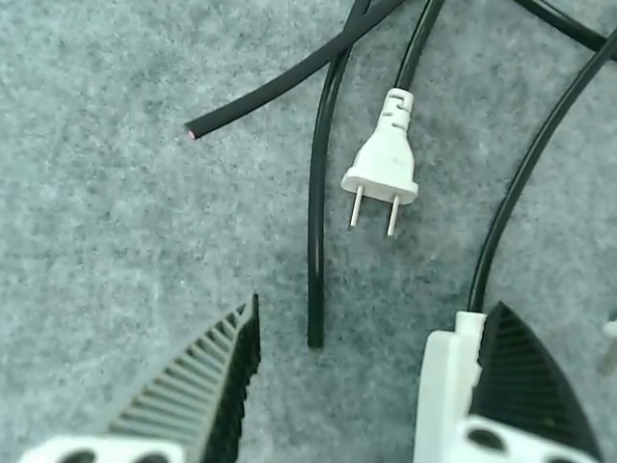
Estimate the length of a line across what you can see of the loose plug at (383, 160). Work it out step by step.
Physical size ≈ 1.8 cm
Edges: (361, 148), (413, 176)
Size in pixels = √((413 − 361)² + (176 − 148)²) = 59 px
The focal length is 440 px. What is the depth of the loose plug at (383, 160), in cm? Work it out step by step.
Distance from the camera = focal length × physical size / size in pixels = 440 × 1.8 / 59 = 13.4 cm
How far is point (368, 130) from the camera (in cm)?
14.7
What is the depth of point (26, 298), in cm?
13.9
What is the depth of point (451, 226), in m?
0.149
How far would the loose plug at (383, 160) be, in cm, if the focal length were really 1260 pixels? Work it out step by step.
Distance from the camera = focal length × physical size / size in pixels = 1260 × 1.8 / 59 = 38.4 cm
